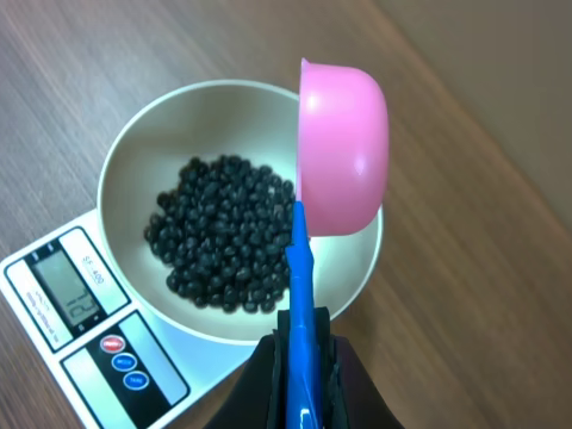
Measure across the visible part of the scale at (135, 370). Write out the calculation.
Real size ≈ 15.2 cm
Edge pixels: (46, 236), (186, 407)
Size in pixels = √((186 - 46)² + (407 - 236)²) = 221 px
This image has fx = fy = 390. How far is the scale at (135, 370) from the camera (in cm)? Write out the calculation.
Depth = focal length × real size / size in pixels = 390 × 15.2 / 221 = 26.8 cm
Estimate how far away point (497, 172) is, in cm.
44.0
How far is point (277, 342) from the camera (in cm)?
8.6
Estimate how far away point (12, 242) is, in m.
0.276
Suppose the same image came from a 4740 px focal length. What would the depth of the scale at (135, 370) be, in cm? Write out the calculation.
Depth = focal length × real size / size in pixels = 4740 × 15.2 / 221 = 326.0 cm
